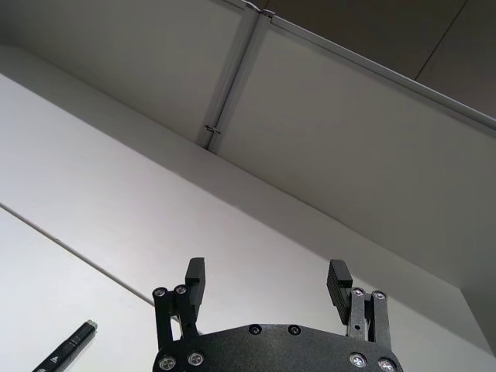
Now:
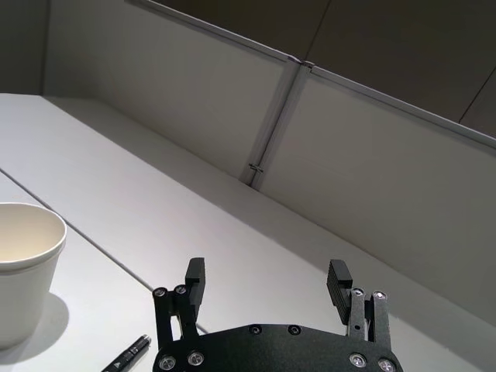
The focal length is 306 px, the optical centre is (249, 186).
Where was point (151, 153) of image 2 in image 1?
[93, 113]
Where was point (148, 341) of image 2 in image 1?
[93, 327]
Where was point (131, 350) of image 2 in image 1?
[72, 340]
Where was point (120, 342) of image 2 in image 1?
[59, 331]
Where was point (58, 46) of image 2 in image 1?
out of view
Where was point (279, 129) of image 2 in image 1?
[237, 86]
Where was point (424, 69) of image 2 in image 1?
[382, 29]
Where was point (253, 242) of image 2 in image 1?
[211, 208]
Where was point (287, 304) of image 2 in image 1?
[249, 273]
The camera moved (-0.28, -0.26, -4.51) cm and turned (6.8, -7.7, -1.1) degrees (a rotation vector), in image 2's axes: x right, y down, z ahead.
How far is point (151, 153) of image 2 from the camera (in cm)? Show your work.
In image 1: (93, 113)
Lens distortion: small
With the camera's turn undone = (93, 113) rotated by (-6.8, 7.7, 1.1) degrees = (145, 151)
Shift in x = 145 - 151 = -6 px, too small to triangulate
Depth by eye: about 86.5 cm
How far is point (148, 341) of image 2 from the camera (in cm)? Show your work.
In image 1: (93, 327)
Lens distortion: small
With the camera's turn undone = (93, 327) rotated by (-6.8, 7.7, 1.1) degrees = (131, 361)
Shift in y = 361 - 341 = 20 px
Pixels from centre = 361 - 186 = 175 px
Depth = (focal length * move down - pixels from centre * move ahead) / shift = (306 * (-0.26) - 175 * (-4.51)) / 20 = (-79.56 - (-789.25)) / 20 = 709.69 / 20 = 35.5 cm
